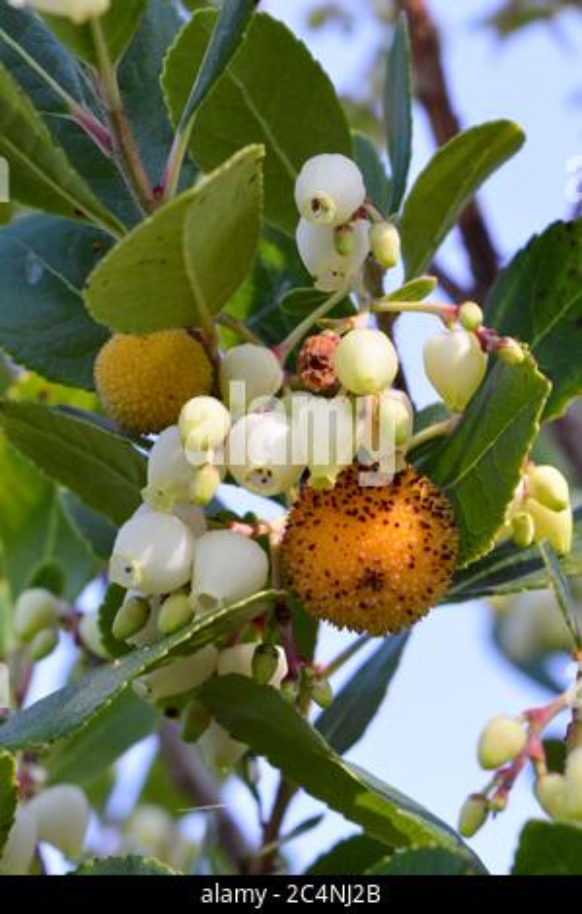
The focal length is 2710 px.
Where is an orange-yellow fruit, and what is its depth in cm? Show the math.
Position in the image: (370, 551)
Opposite edges: (285, 568), (456, 533)
Span in pixels = sqrt((456 - 285)^2 + (568 - 533)^2) = 175 px
Actual span: about 1.7 cm
Depth = focal length * actual span / span in pixels = 2710 * 1.7 / 175 = 26.3 cm
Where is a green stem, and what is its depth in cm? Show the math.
Position in the image: (121, 125)
Opposite edges: (92, 20), (146, 210)
Span in pixels = sqrt((146 - 92)^2 + (210 - 20)^2) = 198 px
Actual span: about 2.0 cm
Depth = focal length * actual span / span in pixels = 2710 * 2.0 / 198 = 27.4 cm
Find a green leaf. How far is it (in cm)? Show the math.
Position in the image: (320, 765)
Opposite edges: (207, 683), (472, 858)
Span in pixels = sqrt((472 - 207)^2 + (858 - 683)^2) = 318 px
Actual span: about 3.1 cm
Depth = focal length * actual span / span in pixels = 2710 * 3.1 / 318 = 26.4 cm
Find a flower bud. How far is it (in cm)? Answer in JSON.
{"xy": [152, 553], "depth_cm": 25.8}
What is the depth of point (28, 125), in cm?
26.0
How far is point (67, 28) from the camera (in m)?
0.26
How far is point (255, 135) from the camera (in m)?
0.29
